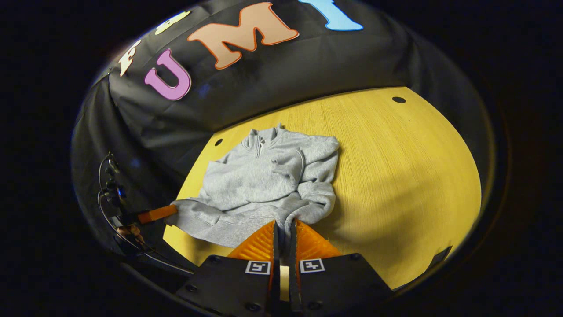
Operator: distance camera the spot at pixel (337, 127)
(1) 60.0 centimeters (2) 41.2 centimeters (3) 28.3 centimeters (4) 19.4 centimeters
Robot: 2
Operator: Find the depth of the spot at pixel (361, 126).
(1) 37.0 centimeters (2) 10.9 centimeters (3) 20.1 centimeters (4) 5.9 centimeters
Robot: 1
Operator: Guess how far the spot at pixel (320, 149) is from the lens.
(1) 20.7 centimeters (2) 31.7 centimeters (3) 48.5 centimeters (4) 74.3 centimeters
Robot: 2
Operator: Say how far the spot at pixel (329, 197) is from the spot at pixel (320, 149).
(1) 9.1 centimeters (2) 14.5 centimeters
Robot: 2
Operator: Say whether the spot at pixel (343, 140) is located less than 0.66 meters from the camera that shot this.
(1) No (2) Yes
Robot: 2
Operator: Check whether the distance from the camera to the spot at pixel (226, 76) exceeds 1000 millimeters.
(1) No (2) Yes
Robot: 1
